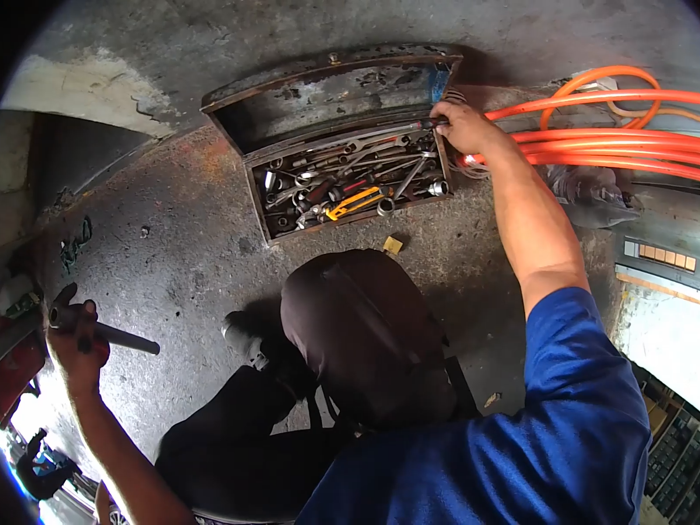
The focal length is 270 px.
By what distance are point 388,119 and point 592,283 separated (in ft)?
3.139

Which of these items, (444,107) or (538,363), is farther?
(444,107)

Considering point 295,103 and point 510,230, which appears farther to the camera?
point 295,103

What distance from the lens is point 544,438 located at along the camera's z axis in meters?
0.126

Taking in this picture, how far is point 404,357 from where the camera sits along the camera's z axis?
0.302 m

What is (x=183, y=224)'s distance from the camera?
0.554 meters

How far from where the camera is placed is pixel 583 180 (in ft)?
1.519

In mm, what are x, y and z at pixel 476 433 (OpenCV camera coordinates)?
(115, 160, 194)

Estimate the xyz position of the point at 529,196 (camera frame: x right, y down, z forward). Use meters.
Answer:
(0.222, -0.086, 0.276)

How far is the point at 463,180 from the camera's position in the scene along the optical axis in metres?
0.589

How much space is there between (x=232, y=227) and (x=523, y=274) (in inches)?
22.58

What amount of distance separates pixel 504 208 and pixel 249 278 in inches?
21.34

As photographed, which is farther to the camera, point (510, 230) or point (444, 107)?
point (444, 107)

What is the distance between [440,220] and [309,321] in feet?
1.427

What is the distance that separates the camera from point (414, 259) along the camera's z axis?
2.059 feet

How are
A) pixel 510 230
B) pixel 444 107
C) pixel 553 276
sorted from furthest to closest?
pixel 444 107 > pixel 510 230 > pixel 553 276

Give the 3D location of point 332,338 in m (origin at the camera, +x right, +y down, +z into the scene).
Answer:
(-0.021, 0.089, 0.307)

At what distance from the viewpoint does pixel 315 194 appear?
48.8 centimetres

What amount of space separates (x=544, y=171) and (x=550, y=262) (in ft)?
1.778

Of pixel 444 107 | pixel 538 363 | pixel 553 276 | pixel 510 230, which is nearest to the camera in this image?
pixel 538 363

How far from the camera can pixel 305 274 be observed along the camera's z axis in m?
0.328

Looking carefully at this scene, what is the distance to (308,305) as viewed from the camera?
30.8 centimetres

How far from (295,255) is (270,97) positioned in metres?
0.344
